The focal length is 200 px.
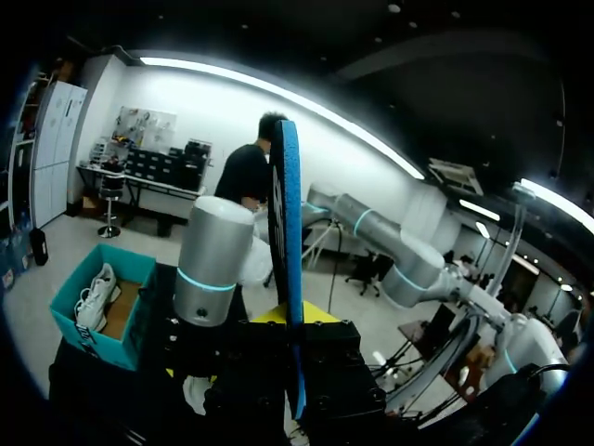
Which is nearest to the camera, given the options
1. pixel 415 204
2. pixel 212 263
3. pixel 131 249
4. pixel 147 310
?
pixel 212 263

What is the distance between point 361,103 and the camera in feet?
9.138

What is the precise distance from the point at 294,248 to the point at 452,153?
4.601 meters

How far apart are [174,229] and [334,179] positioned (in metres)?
2.903

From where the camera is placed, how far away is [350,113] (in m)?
2.826

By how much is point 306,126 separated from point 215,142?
1.496 m

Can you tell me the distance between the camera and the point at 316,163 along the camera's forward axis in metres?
3.253

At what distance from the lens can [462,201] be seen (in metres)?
3.546

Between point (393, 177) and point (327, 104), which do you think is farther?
point (393, 177)

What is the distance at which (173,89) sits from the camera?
78.74 inches

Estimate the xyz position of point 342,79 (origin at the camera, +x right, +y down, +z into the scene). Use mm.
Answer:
(651, -2125, 2158)

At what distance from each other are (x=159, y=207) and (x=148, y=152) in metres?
0.989

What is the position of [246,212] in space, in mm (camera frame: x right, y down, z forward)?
(-73, -22, 272)

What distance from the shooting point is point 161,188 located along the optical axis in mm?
2466

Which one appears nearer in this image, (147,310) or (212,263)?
(212,263)

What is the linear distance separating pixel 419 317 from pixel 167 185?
4.513 meters

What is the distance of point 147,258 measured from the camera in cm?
57.1

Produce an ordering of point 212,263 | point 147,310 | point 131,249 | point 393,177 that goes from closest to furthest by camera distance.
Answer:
point 212,263 < point 147,310 < point 131,249 < point 393,177

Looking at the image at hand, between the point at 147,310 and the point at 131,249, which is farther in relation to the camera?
the point at 131,249

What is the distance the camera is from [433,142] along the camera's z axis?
316.7 centimetres

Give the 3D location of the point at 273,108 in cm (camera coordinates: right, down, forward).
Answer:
(-38.1, -189.2, 266.9)

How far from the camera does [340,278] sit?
324.2 cm

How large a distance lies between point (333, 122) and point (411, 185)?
274.6cm
